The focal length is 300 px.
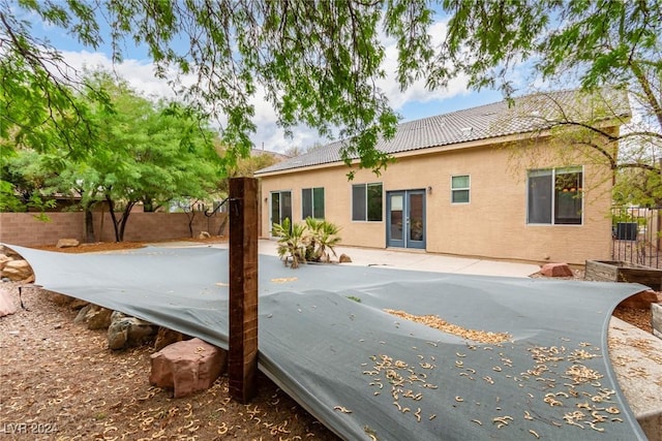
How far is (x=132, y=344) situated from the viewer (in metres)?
2.64

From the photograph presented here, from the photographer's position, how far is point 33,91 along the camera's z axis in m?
2.52

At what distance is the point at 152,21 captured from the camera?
297 cm

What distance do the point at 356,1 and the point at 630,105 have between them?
389cm

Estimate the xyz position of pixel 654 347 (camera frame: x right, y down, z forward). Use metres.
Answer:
(2.56, 1.01, 2.42)

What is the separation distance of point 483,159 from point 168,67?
22.6 ft

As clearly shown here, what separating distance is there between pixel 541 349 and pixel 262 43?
3.66m

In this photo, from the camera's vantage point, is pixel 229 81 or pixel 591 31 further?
pixel 229 81

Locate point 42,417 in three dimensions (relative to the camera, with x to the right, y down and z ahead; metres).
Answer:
(-1.67, 1.15, 1.77)

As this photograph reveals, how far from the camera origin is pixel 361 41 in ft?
10.0

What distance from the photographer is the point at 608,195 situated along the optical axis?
584cm

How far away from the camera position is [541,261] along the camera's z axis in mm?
6707

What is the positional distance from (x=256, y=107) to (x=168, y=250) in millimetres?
5372

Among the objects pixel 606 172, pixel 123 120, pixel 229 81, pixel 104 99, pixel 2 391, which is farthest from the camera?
pixel 123 120

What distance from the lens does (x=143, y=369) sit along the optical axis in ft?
7.41

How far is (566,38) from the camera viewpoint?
242 centimetres

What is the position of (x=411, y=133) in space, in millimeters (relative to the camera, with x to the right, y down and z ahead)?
(2838, -3077, 10797)

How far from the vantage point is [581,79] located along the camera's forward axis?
8.89 feet

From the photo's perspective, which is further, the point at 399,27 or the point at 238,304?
the point at 399,27

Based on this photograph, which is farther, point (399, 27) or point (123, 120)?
point (123, 120)

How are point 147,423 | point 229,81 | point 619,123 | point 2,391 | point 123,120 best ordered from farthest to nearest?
point 123,120 > point 619,123 > point 229,81 > point 2,391 > point 147,423

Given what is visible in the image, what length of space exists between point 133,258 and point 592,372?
6.64 meters

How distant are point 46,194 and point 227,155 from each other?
32.0 feet
